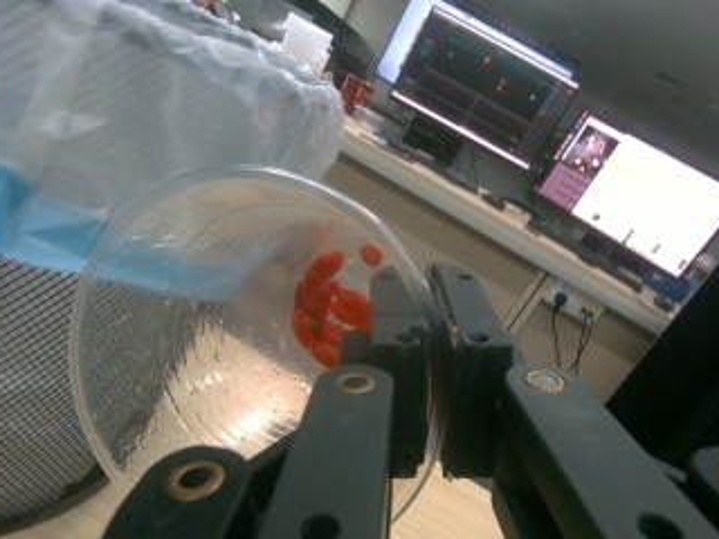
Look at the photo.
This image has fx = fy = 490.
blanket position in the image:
Not in frame
cup wall (x, y):
(237, 337)
